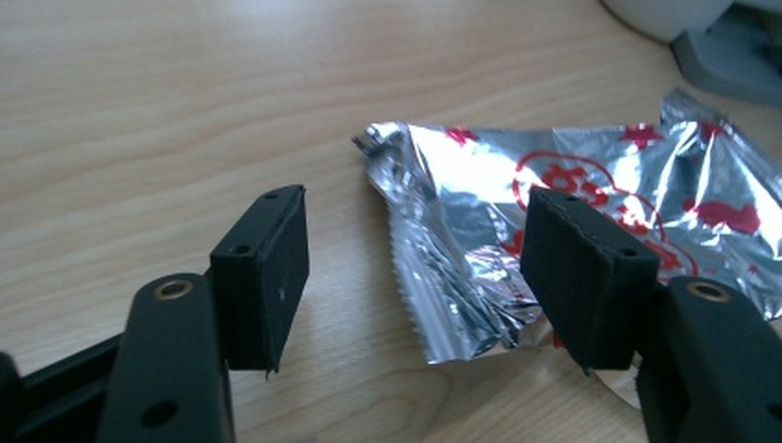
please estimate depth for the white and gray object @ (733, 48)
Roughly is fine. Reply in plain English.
Approximately 0.23 m.

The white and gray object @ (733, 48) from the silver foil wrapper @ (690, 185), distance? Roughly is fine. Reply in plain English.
They're about 0.16 m apart.

